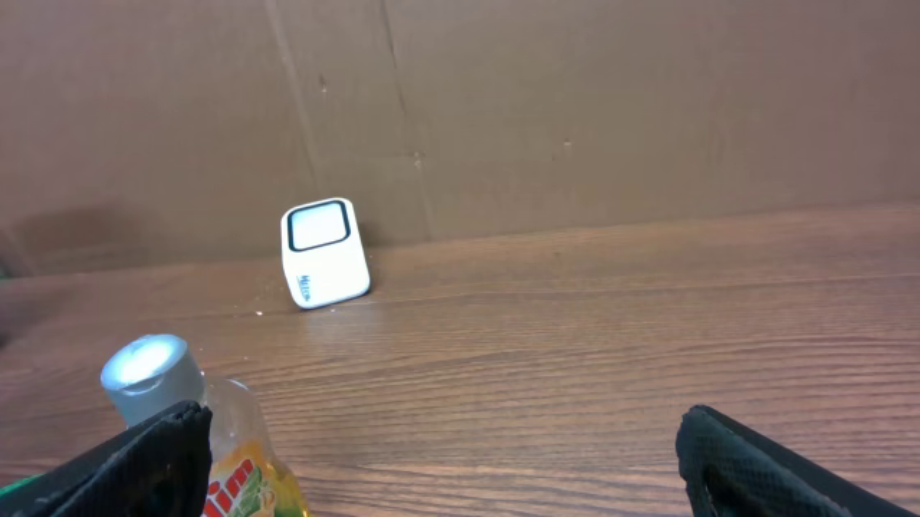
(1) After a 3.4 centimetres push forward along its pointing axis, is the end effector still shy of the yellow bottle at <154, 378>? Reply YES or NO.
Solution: YES.
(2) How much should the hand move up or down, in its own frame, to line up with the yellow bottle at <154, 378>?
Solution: You'd move 4.5 centimetres down.
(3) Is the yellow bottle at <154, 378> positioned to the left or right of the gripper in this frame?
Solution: Confirmed: left.
